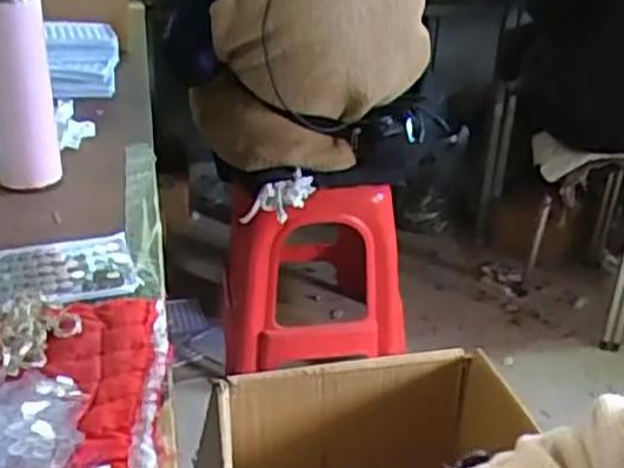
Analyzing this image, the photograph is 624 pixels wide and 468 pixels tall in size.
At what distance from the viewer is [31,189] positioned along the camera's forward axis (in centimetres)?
79.6

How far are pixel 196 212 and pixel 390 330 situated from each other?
0.804 meters

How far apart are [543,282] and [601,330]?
0.812 feet

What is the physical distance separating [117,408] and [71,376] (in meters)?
0.050

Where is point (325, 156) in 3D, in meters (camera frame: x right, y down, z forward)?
(0.025, -0.141, 1.384)

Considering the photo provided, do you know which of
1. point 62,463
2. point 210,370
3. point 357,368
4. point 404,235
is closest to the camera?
point 62,463

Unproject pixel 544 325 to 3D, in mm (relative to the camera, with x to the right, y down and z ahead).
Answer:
(572, 226, 1879)

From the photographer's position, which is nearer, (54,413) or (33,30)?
(54,413)

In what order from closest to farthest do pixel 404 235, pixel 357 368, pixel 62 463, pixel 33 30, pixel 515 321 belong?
pixel 62 463 → pixel 33 30 → pixel 357 368 → pixel 515 321 → pixel 404 235

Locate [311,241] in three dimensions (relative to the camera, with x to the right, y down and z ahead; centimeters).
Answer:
(-0.1, 1.7, 185.4)

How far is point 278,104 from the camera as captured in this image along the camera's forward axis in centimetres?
134.4

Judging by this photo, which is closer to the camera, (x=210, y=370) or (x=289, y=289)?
(x=210, y=370)

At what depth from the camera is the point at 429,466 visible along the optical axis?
3.277 feet

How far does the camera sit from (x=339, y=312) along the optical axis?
1.947 metres

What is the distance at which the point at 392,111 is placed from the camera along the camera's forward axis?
141.5 cm

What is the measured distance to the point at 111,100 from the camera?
107.1 centimetres

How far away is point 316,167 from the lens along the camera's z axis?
1.412 metres

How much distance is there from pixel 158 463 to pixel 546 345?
1.493 meters

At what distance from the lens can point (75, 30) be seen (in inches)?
43.00

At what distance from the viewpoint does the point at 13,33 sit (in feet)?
2.481

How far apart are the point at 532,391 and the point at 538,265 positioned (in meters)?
0.487

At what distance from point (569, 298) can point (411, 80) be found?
0.864 metres

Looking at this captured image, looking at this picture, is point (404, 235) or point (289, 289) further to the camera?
point (404, 235)
